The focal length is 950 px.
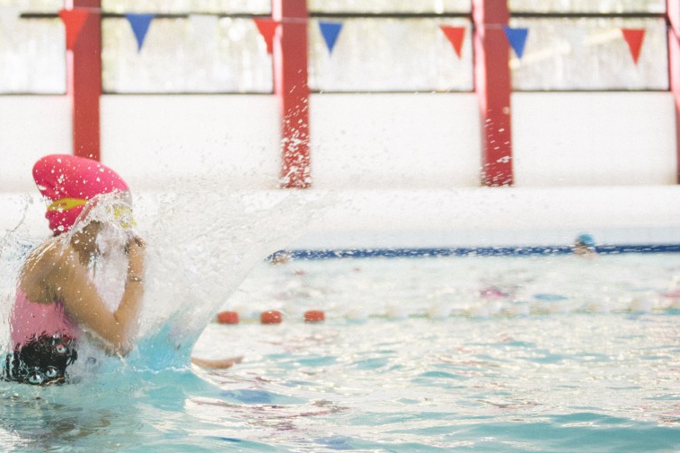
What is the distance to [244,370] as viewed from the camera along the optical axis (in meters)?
3.31

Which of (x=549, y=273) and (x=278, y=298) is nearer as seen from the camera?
(x=278, y=298)

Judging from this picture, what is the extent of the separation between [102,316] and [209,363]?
72 centimetres

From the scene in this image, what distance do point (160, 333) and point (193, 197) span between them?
569mm

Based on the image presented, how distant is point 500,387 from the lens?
2952 mm

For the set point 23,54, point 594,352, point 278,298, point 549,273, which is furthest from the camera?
point 23,54

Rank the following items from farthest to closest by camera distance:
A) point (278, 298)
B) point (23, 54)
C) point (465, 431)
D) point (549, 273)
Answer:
point (23, 54), point (549, 273), point (278, 298), point (465, 431)

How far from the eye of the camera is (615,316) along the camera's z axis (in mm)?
4727

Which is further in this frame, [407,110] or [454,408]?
[407,110]

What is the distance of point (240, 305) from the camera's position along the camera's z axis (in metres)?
5.30

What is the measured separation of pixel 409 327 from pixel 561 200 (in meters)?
6.27

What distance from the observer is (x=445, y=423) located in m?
2.44

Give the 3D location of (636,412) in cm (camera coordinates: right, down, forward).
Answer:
(77, 48, 252)

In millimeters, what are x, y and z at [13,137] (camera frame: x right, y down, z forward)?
(-3740, -1016, 10680)

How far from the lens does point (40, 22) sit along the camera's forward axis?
10.7 meters

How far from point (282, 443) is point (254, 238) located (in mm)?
1286

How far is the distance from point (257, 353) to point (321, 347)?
29 centimetres

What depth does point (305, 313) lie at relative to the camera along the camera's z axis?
4763 millimetres

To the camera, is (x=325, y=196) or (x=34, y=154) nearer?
(x=325, y=196)

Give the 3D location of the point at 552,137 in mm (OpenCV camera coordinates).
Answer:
(2573, -1079, 11609)

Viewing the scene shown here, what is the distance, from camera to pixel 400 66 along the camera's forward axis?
11.4m

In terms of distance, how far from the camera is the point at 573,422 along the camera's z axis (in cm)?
239

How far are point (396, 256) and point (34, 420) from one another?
7251 mm
